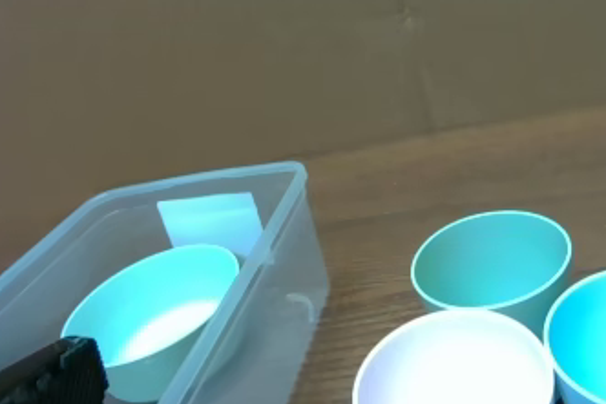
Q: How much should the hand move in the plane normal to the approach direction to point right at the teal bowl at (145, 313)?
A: left: 17.1 centimetres; down: 21.4 centimetres
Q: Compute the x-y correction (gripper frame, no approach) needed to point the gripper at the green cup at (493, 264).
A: right: 6.4 centimetres; down: 12.0 centimetres
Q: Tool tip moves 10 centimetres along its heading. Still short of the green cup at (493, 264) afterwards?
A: yes
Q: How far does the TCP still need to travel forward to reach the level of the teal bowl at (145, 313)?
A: 27.1 centimetres
